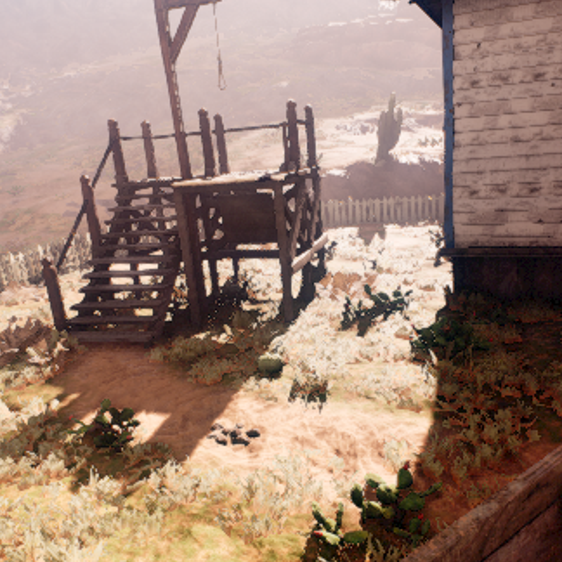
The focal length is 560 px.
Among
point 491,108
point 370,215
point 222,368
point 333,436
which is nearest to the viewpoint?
point 333,436

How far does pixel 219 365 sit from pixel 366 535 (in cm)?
410

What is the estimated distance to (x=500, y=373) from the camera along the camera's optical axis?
6290 millimetres

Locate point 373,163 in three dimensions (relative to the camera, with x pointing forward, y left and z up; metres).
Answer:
(23.36, -3.95, 4.81)

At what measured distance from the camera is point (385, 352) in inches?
293

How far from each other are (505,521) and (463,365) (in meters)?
5.24

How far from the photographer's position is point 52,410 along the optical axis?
665 centimetres

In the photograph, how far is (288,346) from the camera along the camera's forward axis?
7919 mm

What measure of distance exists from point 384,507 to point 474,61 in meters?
7.29

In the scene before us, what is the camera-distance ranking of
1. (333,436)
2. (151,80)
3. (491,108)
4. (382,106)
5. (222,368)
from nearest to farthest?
(333,436)
(222,368)
(491,108)
(382,106)
(151,80)

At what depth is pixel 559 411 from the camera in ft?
17.8

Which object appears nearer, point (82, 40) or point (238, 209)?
point (238, 209)

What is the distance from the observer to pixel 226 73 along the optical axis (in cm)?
4898

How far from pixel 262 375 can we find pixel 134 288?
3.19 metres

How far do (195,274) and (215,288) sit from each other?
1.08 meters

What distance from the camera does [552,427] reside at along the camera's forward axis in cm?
519

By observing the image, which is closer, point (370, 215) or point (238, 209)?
point (238, 209)

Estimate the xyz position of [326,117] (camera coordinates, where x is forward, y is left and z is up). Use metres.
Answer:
(36.94, -3.13, 10.58)

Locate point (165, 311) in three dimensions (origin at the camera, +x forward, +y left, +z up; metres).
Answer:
(9.28, 1.88, -0.53)

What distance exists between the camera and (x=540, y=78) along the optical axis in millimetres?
8378

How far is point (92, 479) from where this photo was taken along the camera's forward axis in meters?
5.04

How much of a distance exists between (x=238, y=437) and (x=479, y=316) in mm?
4678
